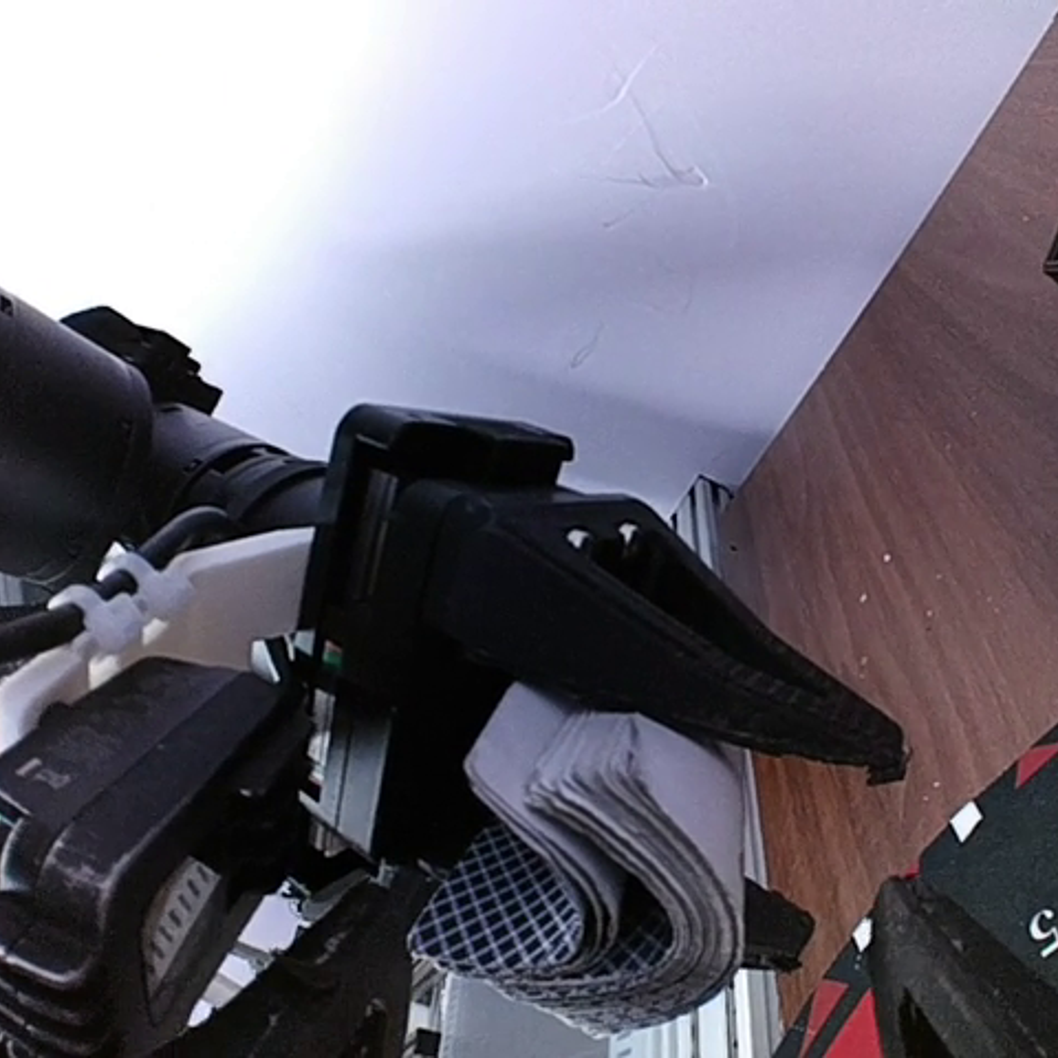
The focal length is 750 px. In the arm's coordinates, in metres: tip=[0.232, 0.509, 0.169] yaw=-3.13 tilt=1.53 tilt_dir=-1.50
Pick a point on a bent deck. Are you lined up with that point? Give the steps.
Bent deck: pixel (591, 849)
Going straight down, the gripper lands at: (637, 924)
Offset right in the image ≈ 0.009 m, after correcting for the viewing angle (in raw pixels, the point is left of the landing spot)
Offset up in the image ≈ 0.003 m
Image right, in the arm's axes = (cos(yaw), sin(yaw)) = (cos(-3.13), sin(-3.13)) = (-1.000, -0.012)
Image up, in the arm's axes = (-sin(yaw), cos(yaw)) = (0.012, -1.000)
Move = offset right × image right + offset up × image up = 0.009 × (-1.000, -0.012) + 0.003 × (0.012, -1.000) = (-0.009, -0.003) m
Target = tip + move = (0.232, 0.509) + (-0.009, -0.003) = (0.223, 0.506) m
Distance to move = √((-0.009)² + (-0.003)²) = 0.009 m
Lined up (within 0.02 m)? 0.009 < 0.02, so yes
